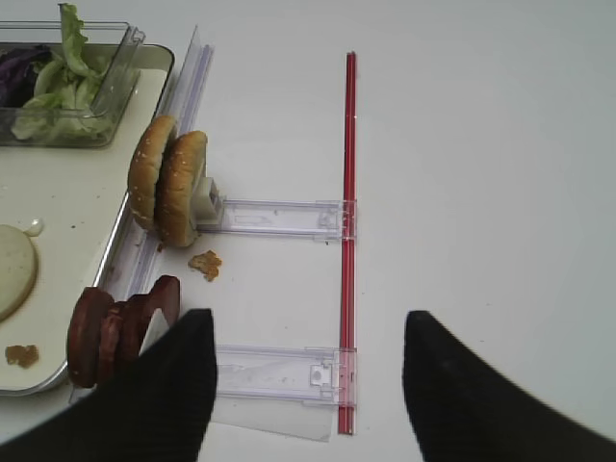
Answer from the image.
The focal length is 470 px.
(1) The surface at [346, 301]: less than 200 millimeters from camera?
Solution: no
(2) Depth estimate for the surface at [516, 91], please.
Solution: 19.3 inches
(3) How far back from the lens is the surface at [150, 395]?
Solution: 3.1 inches
